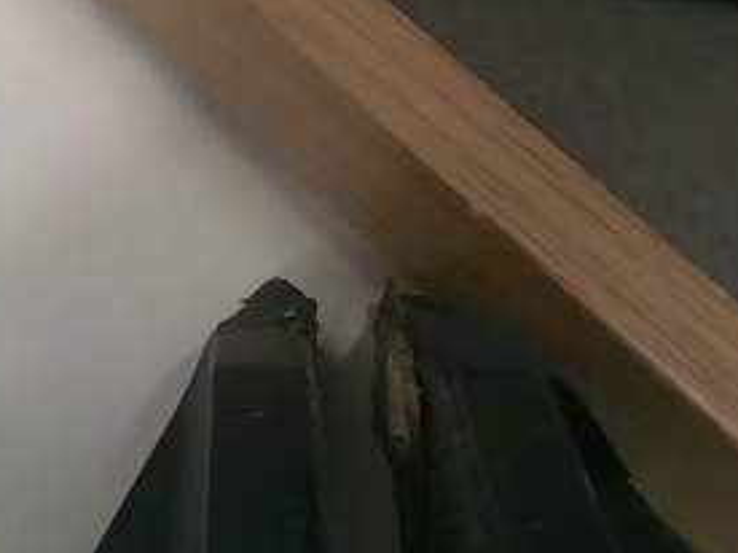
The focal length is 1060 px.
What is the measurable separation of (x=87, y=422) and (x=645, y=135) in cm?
5.7

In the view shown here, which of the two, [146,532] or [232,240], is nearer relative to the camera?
[146,532]

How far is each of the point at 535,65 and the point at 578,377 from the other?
0.03 m

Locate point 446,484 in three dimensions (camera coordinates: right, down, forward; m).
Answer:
(0.005, 0.014, 0.073)

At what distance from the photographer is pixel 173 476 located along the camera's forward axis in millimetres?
73

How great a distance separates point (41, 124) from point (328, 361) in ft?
0.13

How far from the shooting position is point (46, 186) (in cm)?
10.3

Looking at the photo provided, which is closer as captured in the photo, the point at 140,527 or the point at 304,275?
the point at 140,527

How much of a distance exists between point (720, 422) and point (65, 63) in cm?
7.2

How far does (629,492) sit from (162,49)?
6.3 centimetres

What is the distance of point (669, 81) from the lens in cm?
10.0

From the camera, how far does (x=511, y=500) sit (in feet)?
0.22

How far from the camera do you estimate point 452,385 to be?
0.08m

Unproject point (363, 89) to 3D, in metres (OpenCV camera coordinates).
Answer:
(-0.001, -0.015, 0.088)

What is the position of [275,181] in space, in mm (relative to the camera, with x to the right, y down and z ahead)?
(-9, -9, 104)

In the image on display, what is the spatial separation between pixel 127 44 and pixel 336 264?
0.109ft

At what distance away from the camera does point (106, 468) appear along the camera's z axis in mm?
94

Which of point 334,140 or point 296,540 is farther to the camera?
point 334,140

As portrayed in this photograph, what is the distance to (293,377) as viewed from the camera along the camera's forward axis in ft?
0.25

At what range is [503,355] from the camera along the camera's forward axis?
8.1 cm

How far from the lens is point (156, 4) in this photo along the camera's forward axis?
0.10 metres
